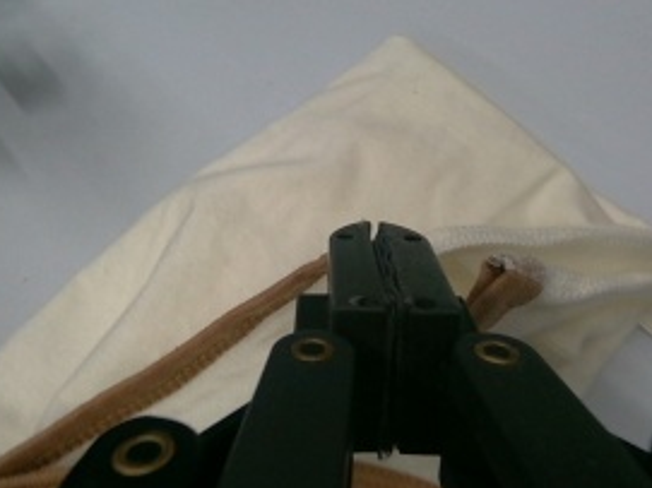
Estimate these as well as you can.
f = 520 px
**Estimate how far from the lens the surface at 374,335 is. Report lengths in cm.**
7.8 centimetres.

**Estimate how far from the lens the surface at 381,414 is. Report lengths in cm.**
7.9 centimetres.

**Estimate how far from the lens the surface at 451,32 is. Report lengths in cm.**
22.1 centimetres.

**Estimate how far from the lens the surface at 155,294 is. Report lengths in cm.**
16.9 centimetres.

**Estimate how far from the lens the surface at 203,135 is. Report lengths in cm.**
21.5 centimetres.

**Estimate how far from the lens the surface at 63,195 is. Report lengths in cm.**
21.3 centimetres.

